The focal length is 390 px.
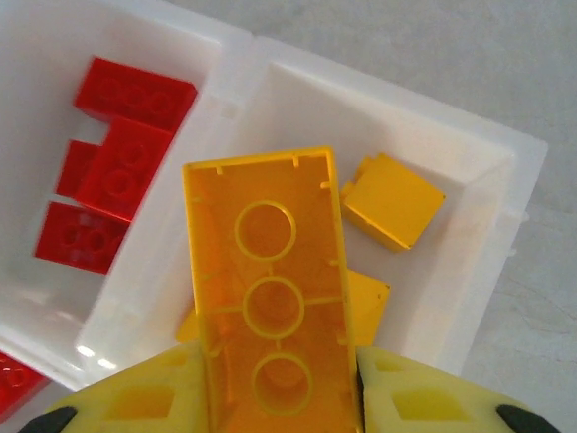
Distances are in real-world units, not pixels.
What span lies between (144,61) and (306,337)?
7.38 inches

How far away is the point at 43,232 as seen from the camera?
0.208m

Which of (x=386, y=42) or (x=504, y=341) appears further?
(x=386, y=42)

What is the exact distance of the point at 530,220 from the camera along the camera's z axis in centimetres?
21.8

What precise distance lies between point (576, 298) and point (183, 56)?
23.7 centimetres

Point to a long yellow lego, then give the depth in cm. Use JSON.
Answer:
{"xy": [269, 307], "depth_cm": 7.9}

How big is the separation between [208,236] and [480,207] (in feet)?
0.407

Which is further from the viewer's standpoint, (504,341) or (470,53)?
(470,53)

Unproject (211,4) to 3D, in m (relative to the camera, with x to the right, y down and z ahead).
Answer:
(-0.051, -0.139, 0.254)

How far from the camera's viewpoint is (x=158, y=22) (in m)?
0.165

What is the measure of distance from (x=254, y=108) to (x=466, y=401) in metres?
0.128

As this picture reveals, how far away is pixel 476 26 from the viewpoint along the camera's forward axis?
9.40 inches

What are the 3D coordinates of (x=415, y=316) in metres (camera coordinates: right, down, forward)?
(0.058, 0.045, 0.179)

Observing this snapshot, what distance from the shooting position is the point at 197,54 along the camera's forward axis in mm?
177

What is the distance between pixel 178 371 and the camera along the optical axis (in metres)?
0.075

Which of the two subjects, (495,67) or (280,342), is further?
(495,67)

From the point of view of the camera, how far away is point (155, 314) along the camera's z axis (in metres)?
0.149

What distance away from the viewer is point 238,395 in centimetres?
7.8
